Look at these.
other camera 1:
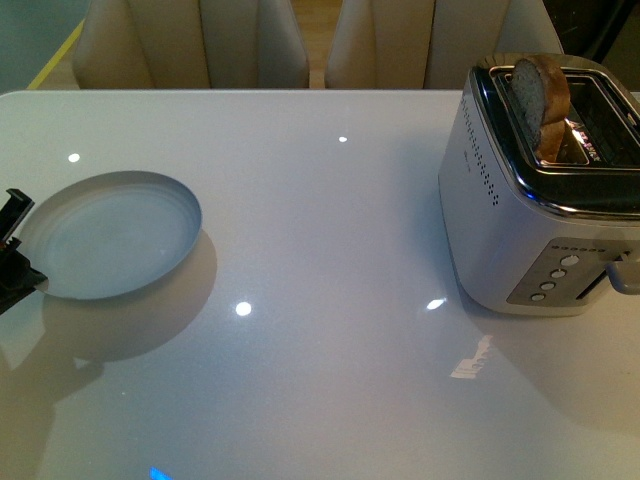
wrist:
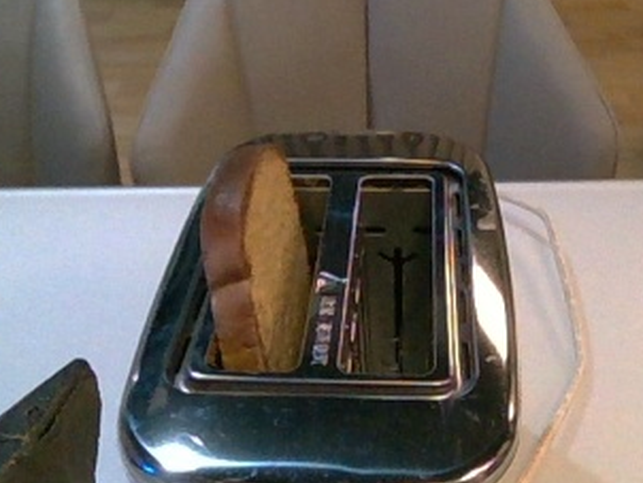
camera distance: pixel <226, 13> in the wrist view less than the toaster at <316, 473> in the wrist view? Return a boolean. false
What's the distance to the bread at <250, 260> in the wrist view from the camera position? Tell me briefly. Maybe 33.9 centimeters.
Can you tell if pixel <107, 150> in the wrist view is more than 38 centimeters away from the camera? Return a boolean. true
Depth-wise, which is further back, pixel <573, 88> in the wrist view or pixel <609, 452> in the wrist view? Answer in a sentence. Pixel <573, 88> in the wrist view lies farther out.
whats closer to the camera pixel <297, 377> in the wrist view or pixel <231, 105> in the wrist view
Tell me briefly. Looks like pixel <297, 377> in the wrist view.
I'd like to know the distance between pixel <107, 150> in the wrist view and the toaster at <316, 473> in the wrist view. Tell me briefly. Roughly 67.9 centimeters in a straight line.
